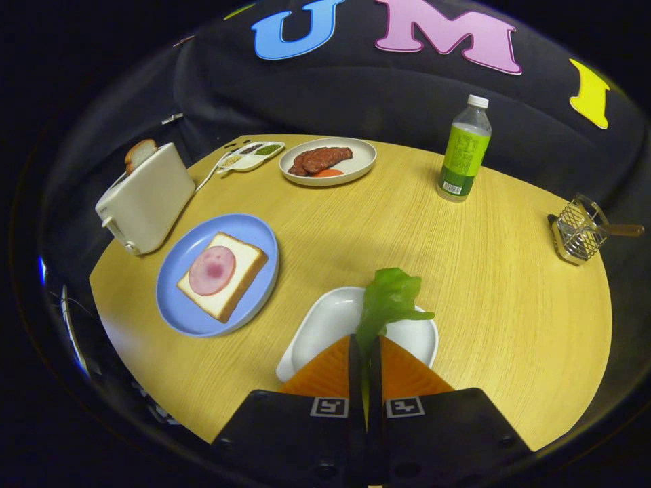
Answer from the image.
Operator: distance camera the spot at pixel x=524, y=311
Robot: 18.0 centimetres
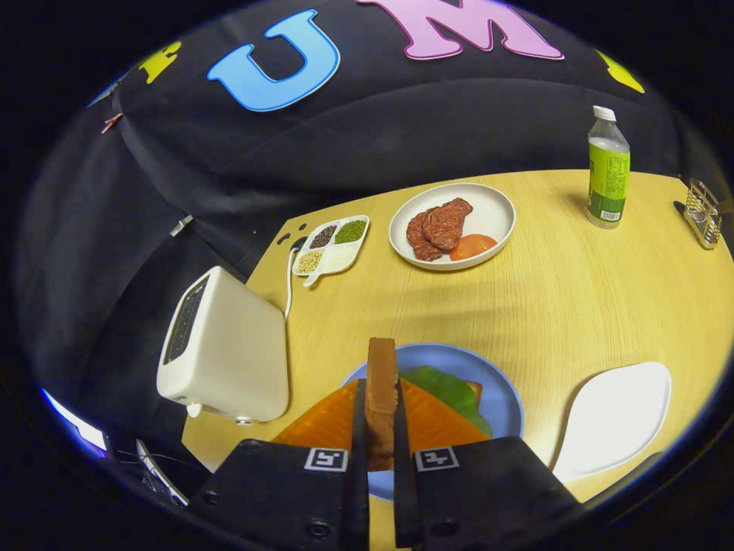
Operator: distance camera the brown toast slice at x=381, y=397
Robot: 10.9 centimetres
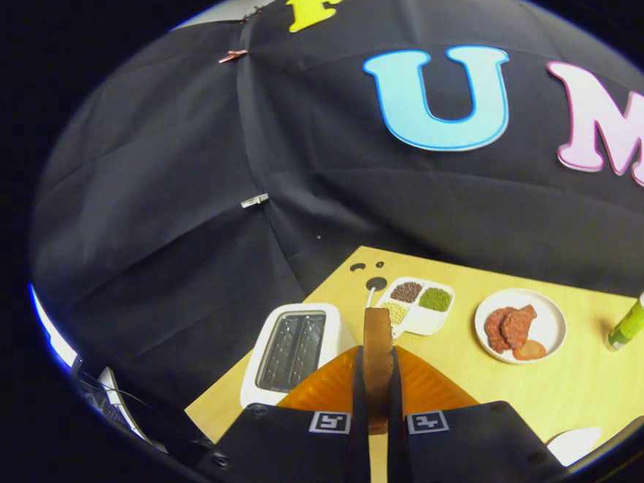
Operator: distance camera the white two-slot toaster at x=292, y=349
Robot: 29.2 centimetres
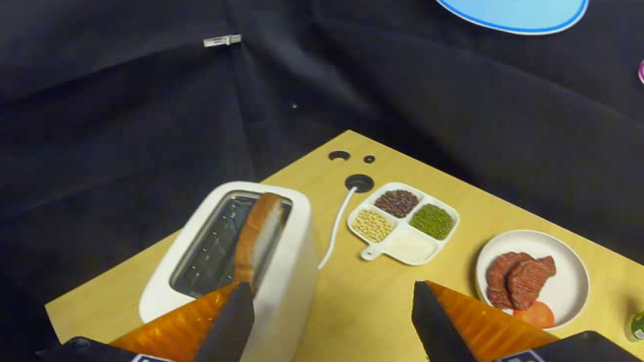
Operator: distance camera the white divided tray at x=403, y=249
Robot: 47.2 centimetres
